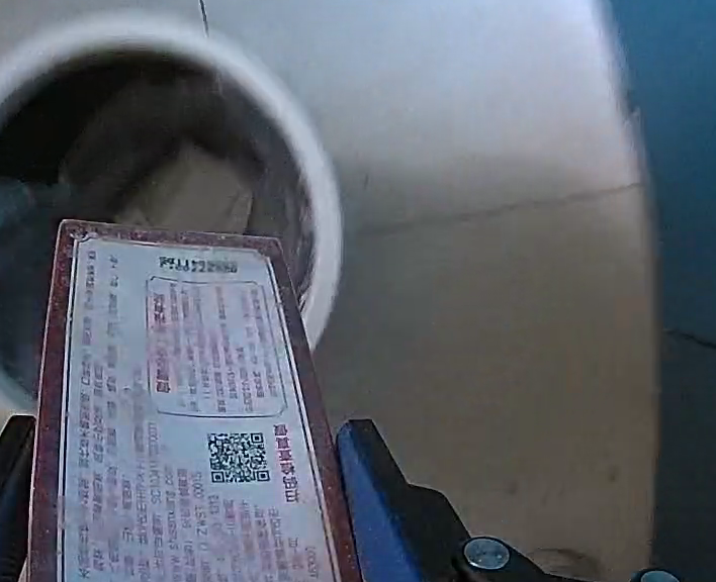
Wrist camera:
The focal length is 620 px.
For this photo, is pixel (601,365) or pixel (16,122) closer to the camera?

pixel (16,122)

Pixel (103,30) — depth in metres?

0.295

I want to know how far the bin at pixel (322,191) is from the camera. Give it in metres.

0.301

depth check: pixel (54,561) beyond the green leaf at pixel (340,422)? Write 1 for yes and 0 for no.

can't see any green leaf

